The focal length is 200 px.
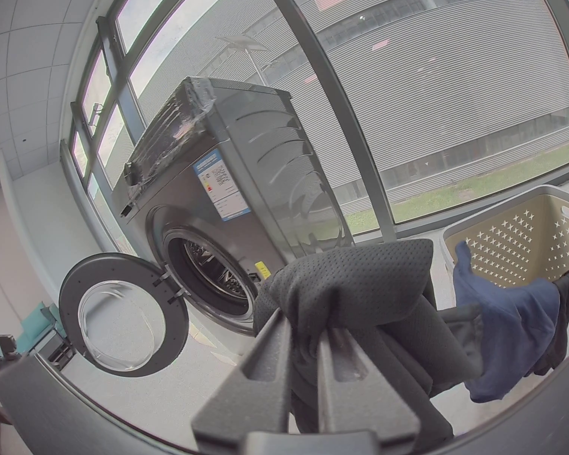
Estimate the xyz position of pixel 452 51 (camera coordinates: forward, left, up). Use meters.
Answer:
(0.460, -0.746, 0.767)

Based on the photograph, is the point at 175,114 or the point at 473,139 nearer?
the point at 175,114

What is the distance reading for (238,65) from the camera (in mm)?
848

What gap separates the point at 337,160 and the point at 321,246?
0.636 m

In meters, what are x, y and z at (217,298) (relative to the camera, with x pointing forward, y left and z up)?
(0.639, 0.227, -0.243)

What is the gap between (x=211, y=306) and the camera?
2.000ft

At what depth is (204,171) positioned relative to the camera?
0.974 feet

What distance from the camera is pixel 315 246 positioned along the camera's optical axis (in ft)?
1.403

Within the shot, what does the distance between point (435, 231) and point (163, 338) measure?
4.135ft

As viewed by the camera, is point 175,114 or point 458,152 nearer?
point 175,114

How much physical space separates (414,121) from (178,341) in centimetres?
134.0

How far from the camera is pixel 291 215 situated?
377mm

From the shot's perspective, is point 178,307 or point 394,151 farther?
point 394,151

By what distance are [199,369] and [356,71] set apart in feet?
5.327

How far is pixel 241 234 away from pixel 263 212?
61 millimetres

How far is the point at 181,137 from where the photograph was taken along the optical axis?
0.880ft

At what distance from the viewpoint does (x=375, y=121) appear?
2.606 feet

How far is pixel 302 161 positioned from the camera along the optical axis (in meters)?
0.475

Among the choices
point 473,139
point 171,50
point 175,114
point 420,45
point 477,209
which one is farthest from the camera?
point 171,50

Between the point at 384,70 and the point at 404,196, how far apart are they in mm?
648

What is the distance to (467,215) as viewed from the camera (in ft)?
2.418

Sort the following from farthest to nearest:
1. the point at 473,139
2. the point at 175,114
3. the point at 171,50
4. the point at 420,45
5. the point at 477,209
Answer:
the point at 171,50, the point at 477,209, the point at 473,139, the point at 420,45, the point at 175,114

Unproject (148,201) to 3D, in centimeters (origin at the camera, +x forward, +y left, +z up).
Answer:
(42.7, 33.9, 5.6)
